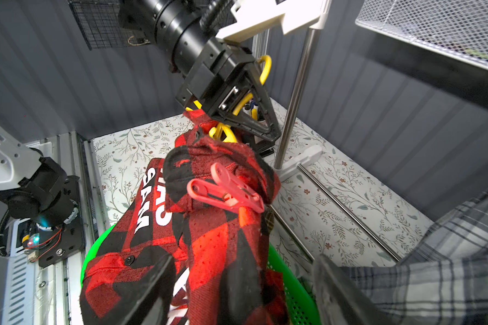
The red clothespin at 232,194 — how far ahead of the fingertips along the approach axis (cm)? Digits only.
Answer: 3.8
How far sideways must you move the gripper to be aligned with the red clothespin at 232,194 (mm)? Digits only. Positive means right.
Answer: -11
